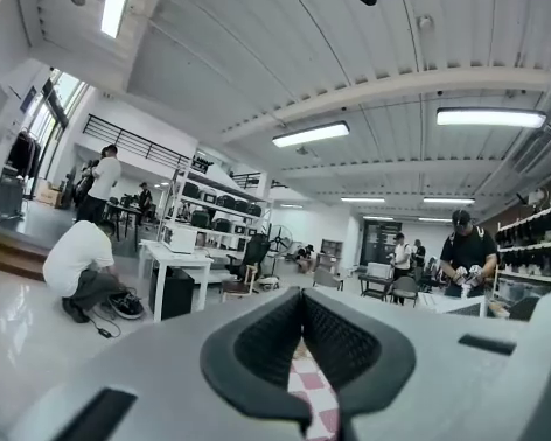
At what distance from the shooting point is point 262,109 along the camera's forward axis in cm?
223.5

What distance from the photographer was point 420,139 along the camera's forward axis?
192.3cm

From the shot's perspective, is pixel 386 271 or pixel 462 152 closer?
pixel 462 152

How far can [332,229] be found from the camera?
5417 millimetres

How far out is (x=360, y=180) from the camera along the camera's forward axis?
13.194 feet

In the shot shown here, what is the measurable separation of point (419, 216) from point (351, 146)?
3907 mm

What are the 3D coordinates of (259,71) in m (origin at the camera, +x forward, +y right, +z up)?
(1.623, -0.234, 1.683)

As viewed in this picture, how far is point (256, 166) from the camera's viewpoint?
4128 millimetres

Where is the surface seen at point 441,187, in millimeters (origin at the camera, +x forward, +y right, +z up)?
(3074, 3971, 742)

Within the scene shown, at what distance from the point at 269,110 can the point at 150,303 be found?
2974mm

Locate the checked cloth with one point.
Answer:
(318,392)

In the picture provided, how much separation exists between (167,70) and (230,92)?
926mm

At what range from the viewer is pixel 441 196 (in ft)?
11.461

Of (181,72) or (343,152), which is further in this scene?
(343,152)

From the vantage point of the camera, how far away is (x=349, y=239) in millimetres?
5256

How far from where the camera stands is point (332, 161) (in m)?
3.450

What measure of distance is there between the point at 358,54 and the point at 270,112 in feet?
4.841

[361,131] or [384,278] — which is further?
[384,278]
